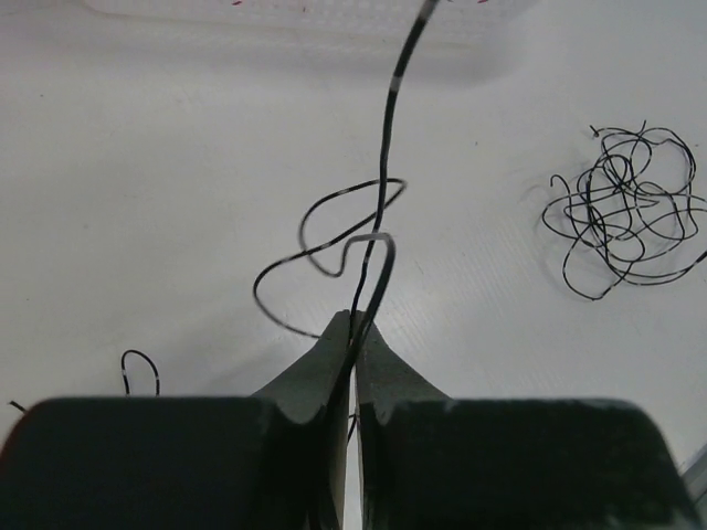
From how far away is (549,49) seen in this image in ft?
1.157

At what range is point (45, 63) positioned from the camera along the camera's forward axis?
24.8 cm

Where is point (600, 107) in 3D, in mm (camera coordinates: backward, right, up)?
(-350, 200, 134)

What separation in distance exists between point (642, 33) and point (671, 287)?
237mm

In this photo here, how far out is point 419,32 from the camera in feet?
1.005

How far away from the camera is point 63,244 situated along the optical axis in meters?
0.227

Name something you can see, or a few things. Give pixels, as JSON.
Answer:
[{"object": "dark cable", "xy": [384, 166]}]

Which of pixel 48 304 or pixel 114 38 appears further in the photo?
pixel 114 38

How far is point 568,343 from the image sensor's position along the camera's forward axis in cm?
28.7

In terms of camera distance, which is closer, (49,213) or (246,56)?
(49,213)

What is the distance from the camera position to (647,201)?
338 mm

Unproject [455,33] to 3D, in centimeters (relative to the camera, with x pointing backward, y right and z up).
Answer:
(-32.3, 7.5, 17.9)

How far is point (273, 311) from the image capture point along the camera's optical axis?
245mm

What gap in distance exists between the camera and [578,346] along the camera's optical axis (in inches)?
11.37

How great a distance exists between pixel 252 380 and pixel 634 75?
399 mm

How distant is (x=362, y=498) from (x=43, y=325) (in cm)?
21.9

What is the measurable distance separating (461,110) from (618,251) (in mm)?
155

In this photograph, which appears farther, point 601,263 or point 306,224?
point 601,263
